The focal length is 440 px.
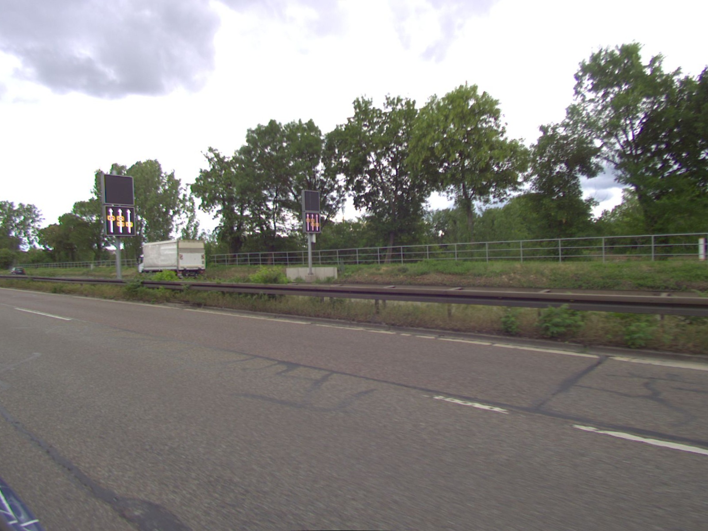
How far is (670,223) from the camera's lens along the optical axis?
24.0 meters

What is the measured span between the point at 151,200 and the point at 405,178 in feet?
125

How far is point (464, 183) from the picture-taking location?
100 ft

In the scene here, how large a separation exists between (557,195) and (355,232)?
2031cm

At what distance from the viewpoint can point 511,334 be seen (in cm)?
845

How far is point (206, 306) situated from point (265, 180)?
80.2ft

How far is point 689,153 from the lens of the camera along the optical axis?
22.7m

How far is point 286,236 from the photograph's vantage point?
47965 mm

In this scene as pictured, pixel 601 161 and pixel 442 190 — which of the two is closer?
pixel 601 161

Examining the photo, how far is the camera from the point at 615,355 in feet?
23.4

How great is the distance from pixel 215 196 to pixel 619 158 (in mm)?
36527

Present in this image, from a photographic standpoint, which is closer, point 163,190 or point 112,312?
point 112,312

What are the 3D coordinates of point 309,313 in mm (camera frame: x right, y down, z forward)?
(-1240, 1296, 12386)

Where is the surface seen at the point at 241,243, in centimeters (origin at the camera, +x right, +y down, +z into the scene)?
(-1339, -254, 5226)

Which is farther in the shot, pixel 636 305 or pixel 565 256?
pixel 565 256

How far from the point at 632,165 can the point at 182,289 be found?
2250 cm

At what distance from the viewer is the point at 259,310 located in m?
13.6

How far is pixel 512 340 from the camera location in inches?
326

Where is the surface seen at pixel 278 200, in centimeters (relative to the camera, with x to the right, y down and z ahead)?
(-878, -737, 5125)

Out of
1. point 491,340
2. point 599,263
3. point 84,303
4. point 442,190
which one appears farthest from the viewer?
point 442,190

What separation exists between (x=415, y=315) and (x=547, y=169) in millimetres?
20626

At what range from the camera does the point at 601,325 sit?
791 centimetres

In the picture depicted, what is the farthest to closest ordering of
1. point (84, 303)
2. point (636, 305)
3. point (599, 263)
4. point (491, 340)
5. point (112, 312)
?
point (599, 263)
point (84, 303)
point (112, 312)
point (491, 340)
point (636, 305)
